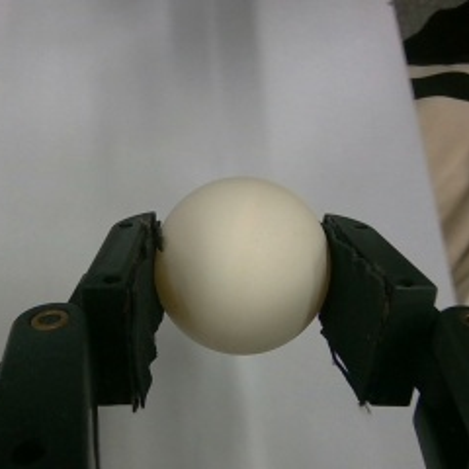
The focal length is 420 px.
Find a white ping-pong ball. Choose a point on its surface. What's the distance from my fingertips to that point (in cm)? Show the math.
Where the fingertips would meet: pixel (237, 259), depth ≈ 11.2 cm
White ping-pong ball: pixel (243, 255), depth ≈ 7.3 cm
Forward = object depth - fingertip depth = 7.3 - 11.2 = -3.9 cm
Right of the fingertips ≈ -0.3 cm
Down from the fingertips ≈ -0.3 cm
Total distance = √(forward² + right² + down²) = √((-3.9)² + (-0.3)² + (-0.3)²) = 3.9 cm
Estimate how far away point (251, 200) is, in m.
0.079
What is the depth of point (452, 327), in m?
0.061
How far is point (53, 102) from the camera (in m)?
0.186
